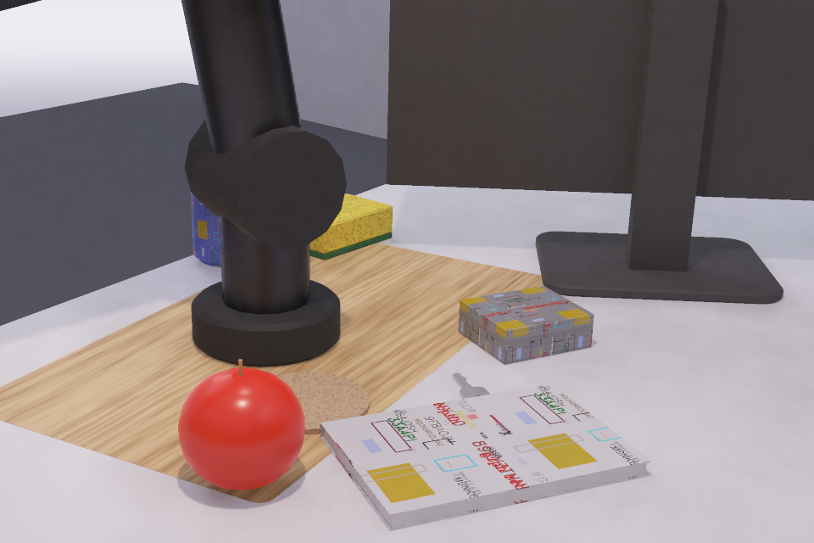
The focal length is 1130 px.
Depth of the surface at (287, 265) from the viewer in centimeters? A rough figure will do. 87
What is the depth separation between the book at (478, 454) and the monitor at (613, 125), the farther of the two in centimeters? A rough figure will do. 33
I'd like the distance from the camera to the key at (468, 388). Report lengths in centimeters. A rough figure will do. 83
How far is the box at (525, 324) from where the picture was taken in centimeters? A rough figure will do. 88
